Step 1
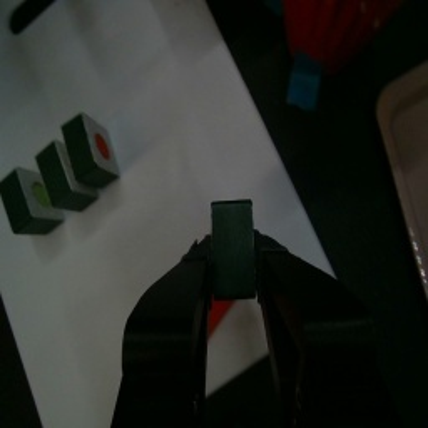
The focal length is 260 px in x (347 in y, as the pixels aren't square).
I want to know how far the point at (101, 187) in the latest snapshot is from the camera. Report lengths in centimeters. Roughly 24.2 cm
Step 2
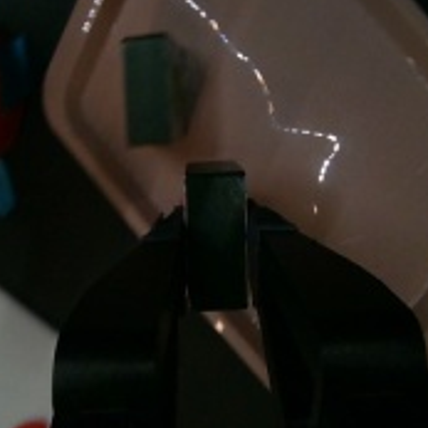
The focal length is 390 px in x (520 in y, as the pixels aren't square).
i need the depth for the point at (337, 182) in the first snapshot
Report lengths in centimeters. Roughly 21.8 cm
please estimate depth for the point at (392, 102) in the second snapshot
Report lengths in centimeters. Roughly 18.6 cm
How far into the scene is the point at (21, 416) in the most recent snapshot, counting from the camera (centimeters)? Roughly 23.4 cm
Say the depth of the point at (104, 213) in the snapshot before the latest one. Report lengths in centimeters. Roughly 24.1 cm
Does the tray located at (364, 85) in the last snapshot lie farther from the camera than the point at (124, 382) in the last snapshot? Yes
